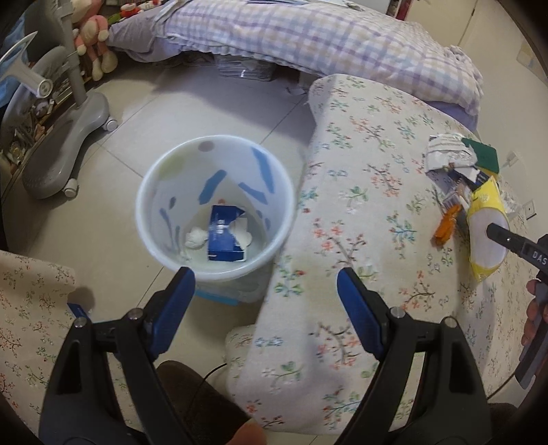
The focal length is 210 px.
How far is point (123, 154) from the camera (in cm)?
61.2
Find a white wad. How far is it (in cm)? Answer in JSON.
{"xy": [195, 238], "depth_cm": 36.4}
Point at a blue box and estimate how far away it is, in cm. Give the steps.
Pixel: (224, 236)
Edges: (226, 205), (226, 261)
Span in the image = 261 − 205 = 56 px
Actual span ≈ 10.5 cm
Distance from the camera = focal length × actual span ÷ span in the image = 210 × 10.5 ÷ 56 = 39.4 cm
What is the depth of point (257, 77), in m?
0.81
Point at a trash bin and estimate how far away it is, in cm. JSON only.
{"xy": [226, 294], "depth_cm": 35.0}
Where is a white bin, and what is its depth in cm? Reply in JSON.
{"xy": [144, 212], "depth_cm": 21.2}
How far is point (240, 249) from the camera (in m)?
0.37
